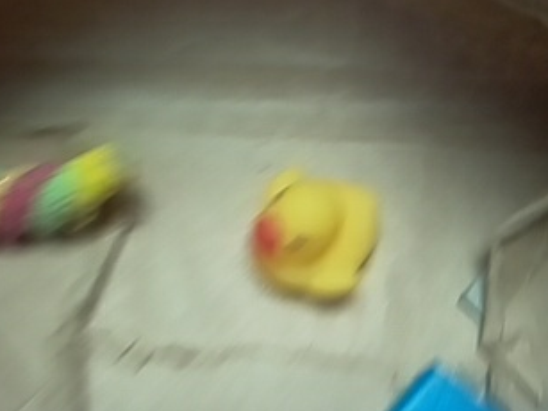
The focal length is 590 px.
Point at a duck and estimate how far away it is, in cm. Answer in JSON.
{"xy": [316, 224], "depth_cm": 14.3}
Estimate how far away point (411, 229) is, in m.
0.163
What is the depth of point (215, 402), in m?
0.147
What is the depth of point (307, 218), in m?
0.143
